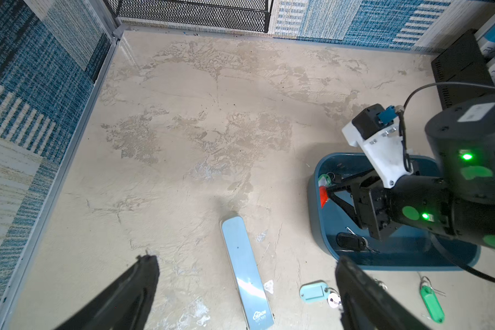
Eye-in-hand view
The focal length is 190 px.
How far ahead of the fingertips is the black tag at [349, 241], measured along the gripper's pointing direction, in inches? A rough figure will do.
6 inches from the fingertips.
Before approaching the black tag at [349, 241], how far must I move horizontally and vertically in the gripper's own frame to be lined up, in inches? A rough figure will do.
Shift 7 inches right and 7 inches down.
